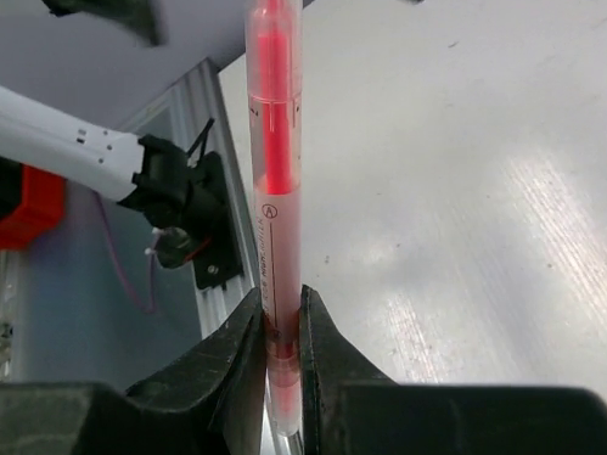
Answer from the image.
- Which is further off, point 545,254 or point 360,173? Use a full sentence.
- Comparing how far point 545,254 and point 360,173 are from the camera, the farther is point 360,173.
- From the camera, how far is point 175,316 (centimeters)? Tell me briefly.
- The estimated depth of point 175,316 from the camera is 62.8cm.
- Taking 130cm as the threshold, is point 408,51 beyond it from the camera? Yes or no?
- No
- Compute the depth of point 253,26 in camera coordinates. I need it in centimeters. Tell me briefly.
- Along the camera's viewing axis, point 253,26 is 7.5cm out.
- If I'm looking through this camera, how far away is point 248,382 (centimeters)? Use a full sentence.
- The distance between the camera and point 248,382 comes out to 9.3cm.
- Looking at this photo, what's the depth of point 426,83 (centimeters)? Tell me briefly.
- Looking through the camera, point 426,83 is about 54.7cm away.
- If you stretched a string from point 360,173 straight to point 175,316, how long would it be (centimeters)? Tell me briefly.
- Measured point to point, point 360,173 and point 175,316 are 30.5cm apart.
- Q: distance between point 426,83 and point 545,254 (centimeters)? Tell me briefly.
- Point 426,83 and point 545,254 are 24.0cm apart.
